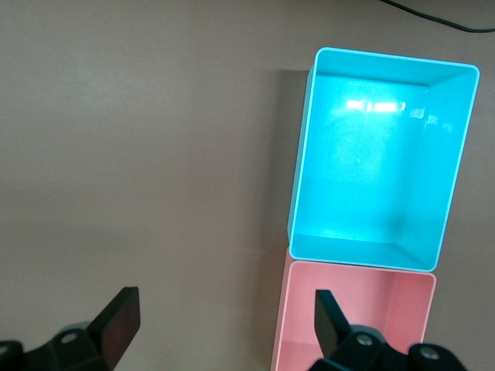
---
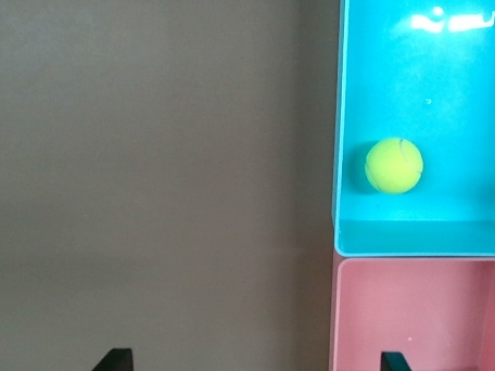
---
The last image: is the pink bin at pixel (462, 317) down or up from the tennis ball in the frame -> down
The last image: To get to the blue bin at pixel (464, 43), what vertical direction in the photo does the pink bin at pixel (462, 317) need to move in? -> up
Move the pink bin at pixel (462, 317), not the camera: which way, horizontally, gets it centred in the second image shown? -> left
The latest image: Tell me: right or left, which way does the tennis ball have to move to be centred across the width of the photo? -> left
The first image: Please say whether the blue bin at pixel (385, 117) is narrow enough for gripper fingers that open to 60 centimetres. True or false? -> True
